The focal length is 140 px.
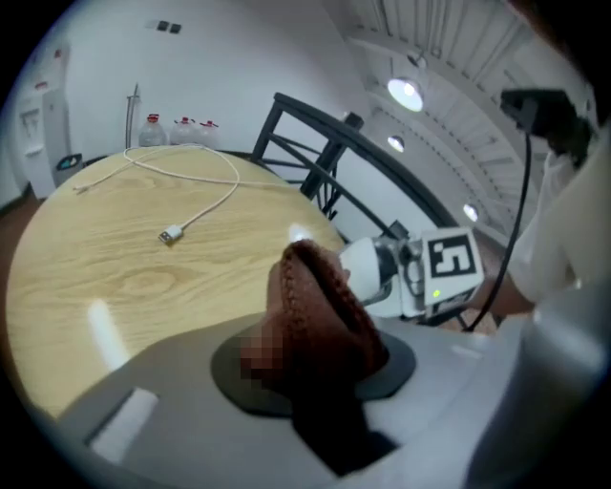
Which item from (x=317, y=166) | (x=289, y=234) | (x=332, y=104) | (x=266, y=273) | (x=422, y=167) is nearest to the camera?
(x=266, y=273)

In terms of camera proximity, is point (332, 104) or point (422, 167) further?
point (422, 167)

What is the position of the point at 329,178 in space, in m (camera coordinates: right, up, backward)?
(0.103, 0.271, -0.618)

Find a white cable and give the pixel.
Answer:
(190, 178)

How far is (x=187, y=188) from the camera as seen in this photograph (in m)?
0.196

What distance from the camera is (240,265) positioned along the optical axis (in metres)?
0.171

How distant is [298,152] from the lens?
2.126 feet

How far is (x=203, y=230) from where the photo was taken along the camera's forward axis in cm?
17.1

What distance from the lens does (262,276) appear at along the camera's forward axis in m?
0.179

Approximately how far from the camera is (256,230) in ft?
0.740

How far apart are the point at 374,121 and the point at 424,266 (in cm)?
460.4

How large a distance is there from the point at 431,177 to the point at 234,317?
15.201ft

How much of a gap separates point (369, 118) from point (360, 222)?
287.9 centimetres

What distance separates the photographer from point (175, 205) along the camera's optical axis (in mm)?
165

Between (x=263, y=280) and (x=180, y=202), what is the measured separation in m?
0.172

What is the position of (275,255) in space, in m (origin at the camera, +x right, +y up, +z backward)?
(-0.047, -0.026, -0.214)

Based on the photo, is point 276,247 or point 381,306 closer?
point 381,306

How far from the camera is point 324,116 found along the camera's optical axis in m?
0.500
